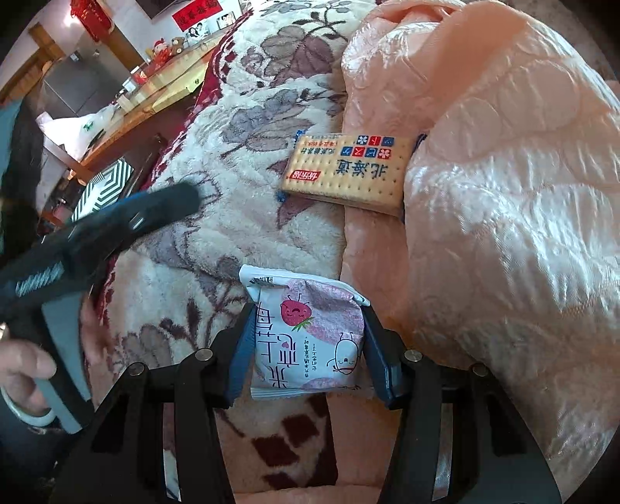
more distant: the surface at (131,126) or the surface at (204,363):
the surface at (131,126)
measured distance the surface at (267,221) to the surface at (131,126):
76 cm
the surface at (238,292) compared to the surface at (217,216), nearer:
the surface at (238,292)
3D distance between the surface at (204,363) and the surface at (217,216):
17 cm
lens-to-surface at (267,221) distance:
20 cm
